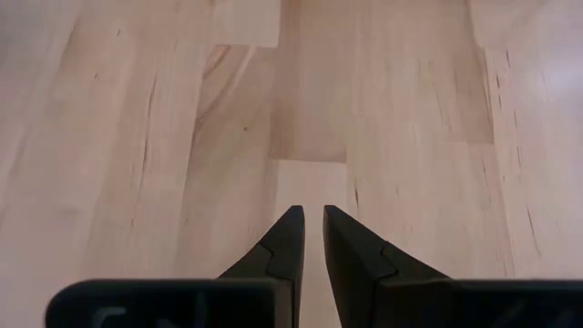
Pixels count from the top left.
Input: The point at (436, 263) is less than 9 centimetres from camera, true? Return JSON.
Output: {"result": false}
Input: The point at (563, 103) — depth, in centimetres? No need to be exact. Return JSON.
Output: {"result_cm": 19}
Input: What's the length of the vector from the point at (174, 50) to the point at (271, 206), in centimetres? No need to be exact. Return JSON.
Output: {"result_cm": 12}
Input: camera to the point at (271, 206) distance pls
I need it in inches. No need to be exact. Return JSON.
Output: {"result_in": 6}
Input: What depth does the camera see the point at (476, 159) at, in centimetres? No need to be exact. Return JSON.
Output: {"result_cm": 18}
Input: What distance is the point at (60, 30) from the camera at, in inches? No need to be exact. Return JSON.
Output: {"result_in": 8}
